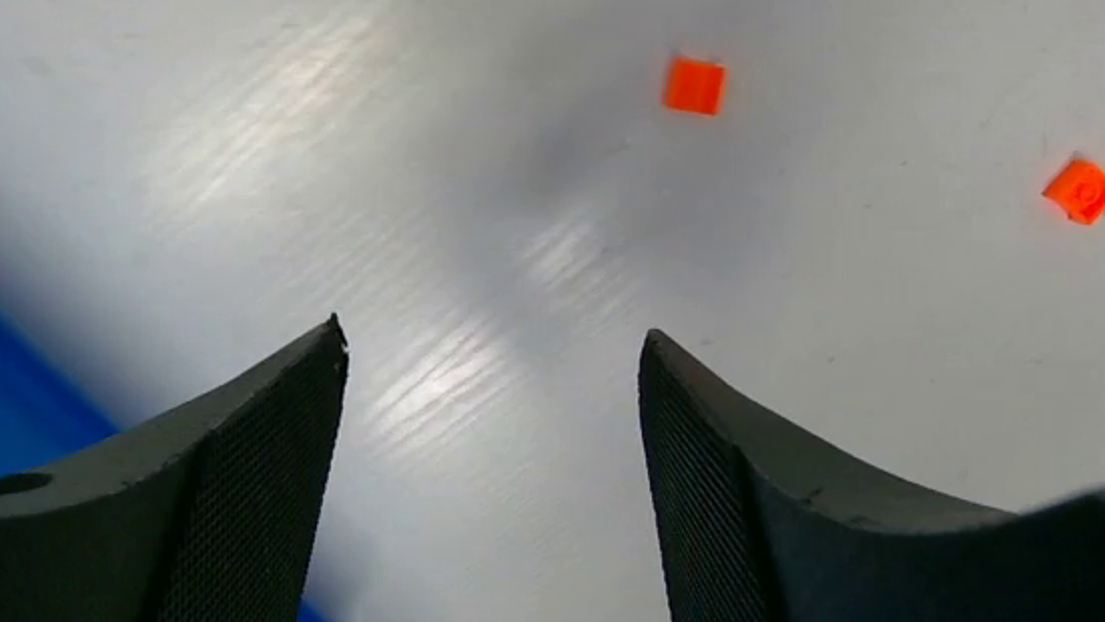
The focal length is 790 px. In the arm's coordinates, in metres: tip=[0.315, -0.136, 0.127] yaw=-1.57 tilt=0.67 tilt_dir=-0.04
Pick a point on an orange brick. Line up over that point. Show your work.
Orange brick: at (692, 85)
Where the gripper would land: (492, 224)
Offset right in the image: about 0.065 m
Offset up in the image: about 0.047 m
Image right, in the arm's axes = (cos(yaw), sin(yaw)) = (cos(-1.57), sin(-1.57)) = (0.001, -1.000)
Image up, in the arm's axes = (-sin(yaw), cos(yaw)) = (1.000, 0.001)
Move = offset right * image right + offset up * image up = 0.065 * (0.001, -1.000) + 0.047 * (1.000, 0.001) = (0.047, -0.065) m
Target = tip + move = (0.315, -0.136) + (0.047, -0.065) = (0.362, -0.201) m
Distance to move = sqrt(0.047^2 + (-0.065)^2) = 0.080 m
Already lined up (within 0.02 m)? 0.080 >= 0.02, so no
